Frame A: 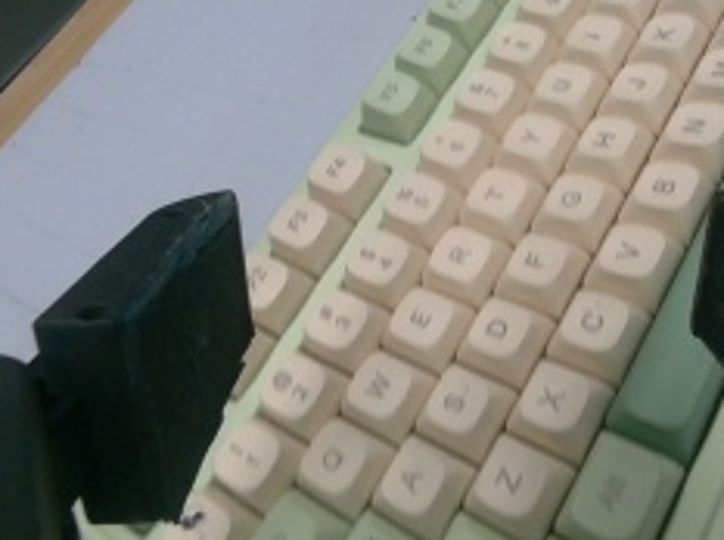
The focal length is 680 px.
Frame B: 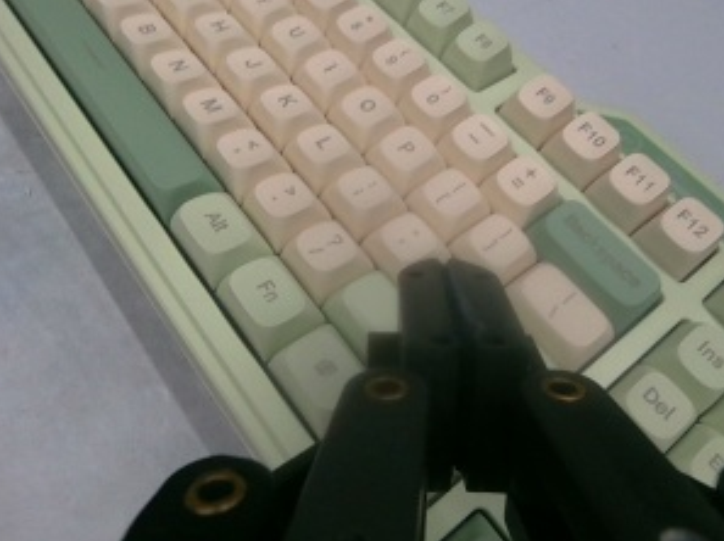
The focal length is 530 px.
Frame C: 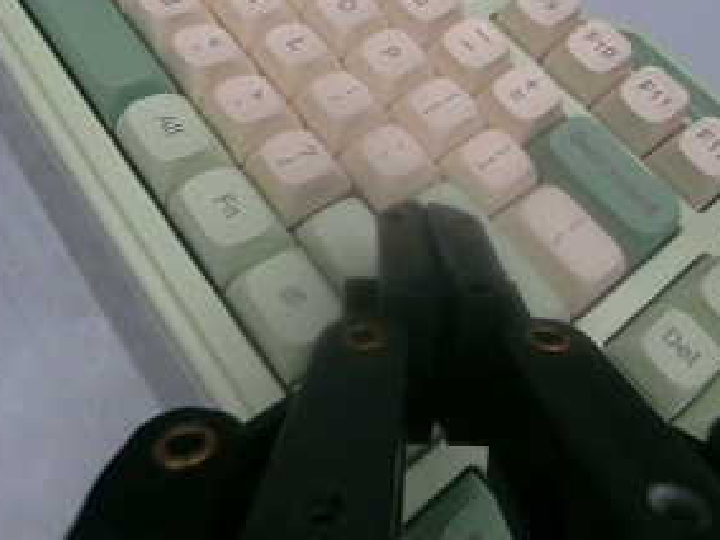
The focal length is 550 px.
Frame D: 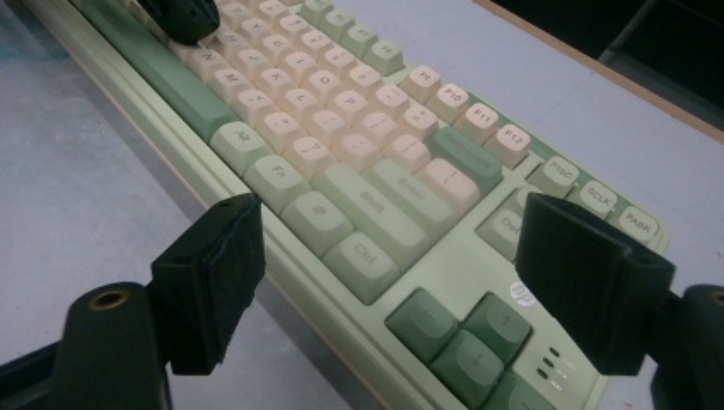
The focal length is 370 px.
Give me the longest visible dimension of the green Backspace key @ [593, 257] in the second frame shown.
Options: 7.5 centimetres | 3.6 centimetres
3.6 centimetres
